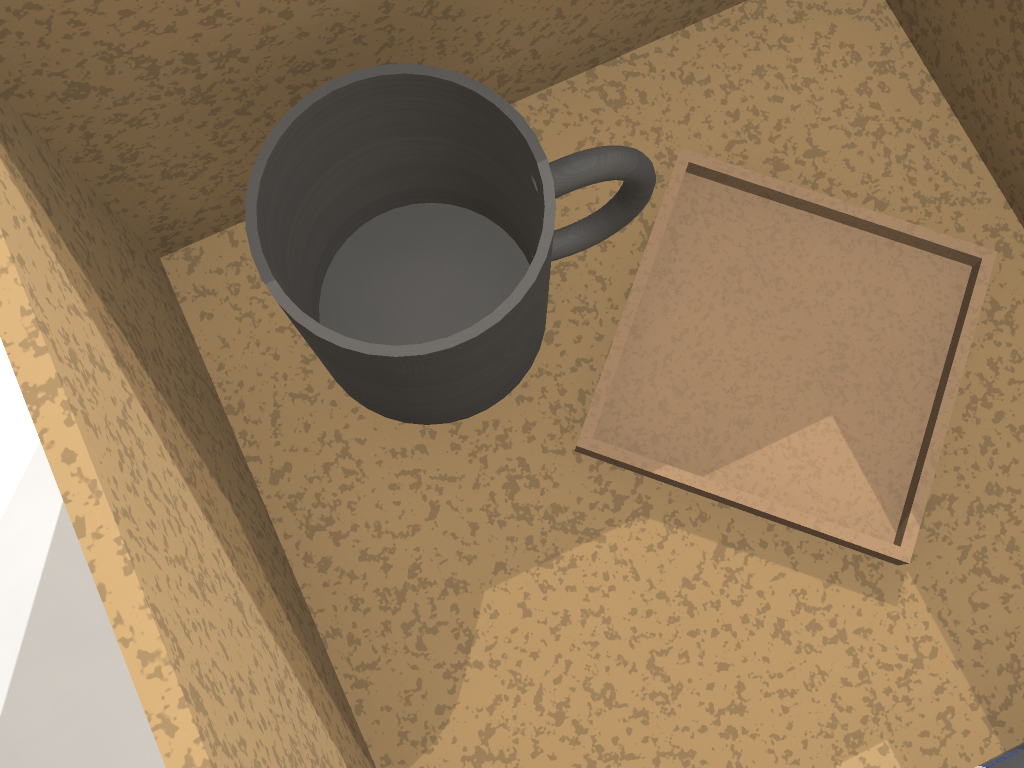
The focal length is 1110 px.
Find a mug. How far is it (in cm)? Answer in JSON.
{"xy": [422, 235], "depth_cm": 39.5}
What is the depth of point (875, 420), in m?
0.381
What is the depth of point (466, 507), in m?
0.378
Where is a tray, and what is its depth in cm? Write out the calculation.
Position in the image: (790, 356)
Opposite edges: (627, 301), (952, 410)
Size in pixels = sqrt((952 - 627)^2 + (410 - 301)^2) = 343 px
Real size: about 11.5 cm
Depth = focal length * real size / size in pixels = 1110 * 11.5 / 343 = 37.2 cm
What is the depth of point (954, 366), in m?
0.376
